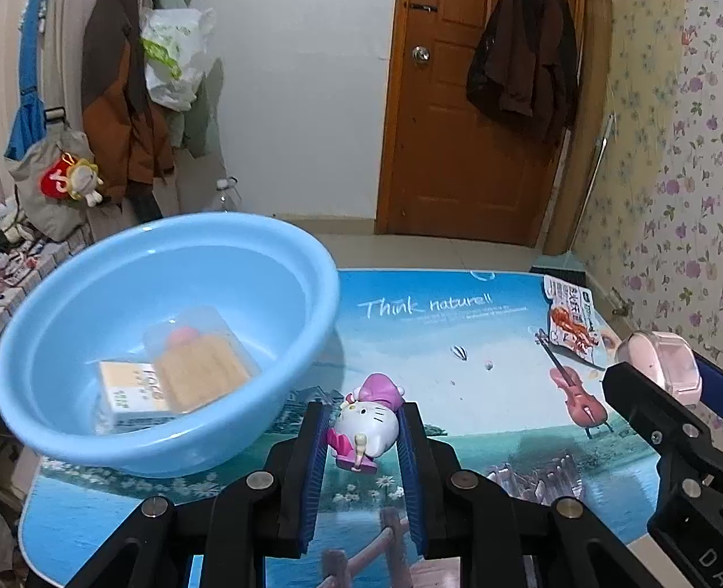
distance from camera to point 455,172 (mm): 1550
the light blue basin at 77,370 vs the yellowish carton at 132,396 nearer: yellowish carton
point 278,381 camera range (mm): 146
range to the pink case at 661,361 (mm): 102
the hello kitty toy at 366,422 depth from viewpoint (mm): 105
